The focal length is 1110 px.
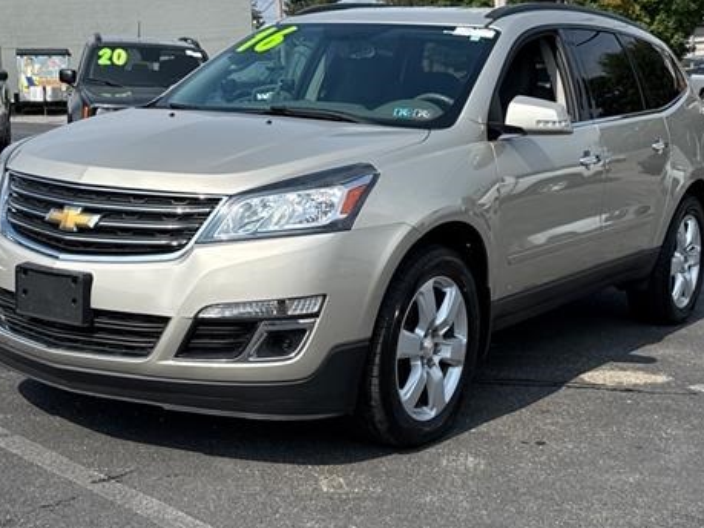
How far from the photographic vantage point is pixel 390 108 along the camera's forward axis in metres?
4.90

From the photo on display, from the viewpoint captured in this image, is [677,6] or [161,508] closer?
[161,508]

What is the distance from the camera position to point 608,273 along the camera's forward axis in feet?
19.5

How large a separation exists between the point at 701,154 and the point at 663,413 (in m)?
2.52

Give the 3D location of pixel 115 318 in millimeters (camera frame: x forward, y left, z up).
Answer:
(3949, 843, -194)

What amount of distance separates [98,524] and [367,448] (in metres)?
1.18

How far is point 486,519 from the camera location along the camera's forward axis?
12.4 ft

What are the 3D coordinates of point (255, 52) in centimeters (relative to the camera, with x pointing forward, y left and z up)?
(570, 50, 109)

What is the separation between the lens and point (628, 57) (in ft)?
20.9

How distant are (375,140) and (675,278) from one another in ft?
9.92

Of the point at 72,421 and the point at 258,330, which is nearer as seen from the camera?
the point at 258,330

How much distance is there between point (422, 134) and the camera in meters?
4.57

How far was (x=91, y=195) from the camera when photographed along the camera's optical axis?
4.04m

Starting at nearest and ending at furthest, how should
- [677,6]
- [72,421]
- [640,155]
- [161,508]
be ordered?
[161,508] < [72,421] < [640,155] < [677,6]

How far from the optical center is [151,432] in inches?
178

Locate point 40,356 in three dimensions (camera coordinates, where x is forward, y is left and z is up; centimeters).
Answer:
(413, 116, -35)

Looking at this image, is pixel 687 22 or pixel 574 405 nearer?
pixel 574 405

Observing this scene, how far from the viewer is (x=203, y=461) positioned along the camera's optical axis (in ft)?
13.8

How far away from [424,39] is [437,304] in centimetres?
146

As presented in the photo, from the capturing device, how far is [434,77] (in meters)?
5.05

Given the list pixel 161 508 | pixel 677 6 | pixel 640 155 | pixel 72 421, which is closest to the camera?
pixel 161 508

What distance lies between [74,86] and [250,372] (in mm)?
10286

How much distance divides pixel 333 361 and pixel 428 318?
60 cm
